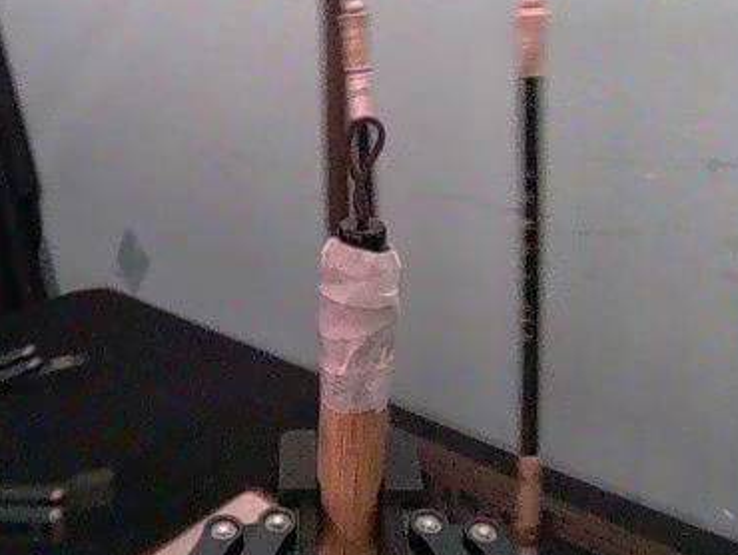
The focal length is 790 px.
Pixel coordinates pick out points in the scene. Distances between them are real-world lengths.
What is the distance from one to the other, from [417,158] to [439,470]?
23.6 cm

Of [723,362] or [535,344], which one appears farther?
[723,362]

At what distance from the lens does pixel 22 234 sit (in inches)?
38.67

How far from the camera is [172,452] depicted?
0.59 meters

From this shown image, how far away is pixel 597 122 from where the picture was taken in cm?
45.1

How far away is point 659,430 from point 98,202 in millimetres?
642

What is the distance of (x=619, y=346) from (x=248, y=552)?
40.1 cm

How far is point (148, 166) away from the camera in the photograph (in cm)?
78.1

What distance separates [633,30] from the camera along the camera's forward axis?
419 mm

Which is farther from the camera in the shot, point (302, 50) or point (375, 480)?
point (302, 50)

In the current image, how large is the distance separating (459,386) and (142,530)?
24.1 centimetres

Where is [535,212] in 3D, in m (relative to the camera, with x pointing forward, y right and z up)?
(0.297, 0.062, 0.025)

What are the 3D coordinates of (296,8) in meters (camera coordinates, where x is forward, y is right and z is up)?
(0.574, -0.055, 0.202)

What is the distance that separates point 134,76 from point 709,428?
1.902 feet

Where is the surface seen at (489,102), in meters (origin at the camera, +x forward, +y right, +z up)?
(0.493, 0.075, 0.110)

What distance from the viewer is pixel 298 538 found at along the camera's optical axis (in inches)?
5.47

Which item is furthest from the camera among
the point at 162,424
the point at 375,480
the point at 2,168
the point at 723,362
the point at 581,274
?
the point at 2,168

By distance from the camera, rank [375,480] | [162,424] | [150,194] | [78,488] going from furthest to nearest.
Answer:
[150,194], [162,424], [78,488], [375,480]

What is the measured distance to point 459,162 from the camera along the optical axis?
524 mm

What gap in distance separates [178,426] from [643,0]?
1.478 feet

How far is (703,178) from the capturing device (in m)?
0.42

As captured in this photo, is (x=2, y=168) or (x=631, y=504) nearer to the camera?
(x=631, y=504)

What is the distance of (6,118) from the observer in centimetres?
92.9
